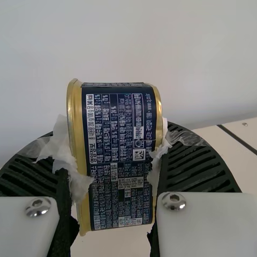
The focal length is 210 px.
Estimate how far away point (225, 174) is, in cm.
8.7
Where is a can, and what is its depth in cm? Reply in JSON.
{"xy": [120, 156], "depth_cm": 10.5}
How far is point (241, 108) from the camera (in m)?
0.633
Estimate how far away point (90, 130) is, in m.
0.099
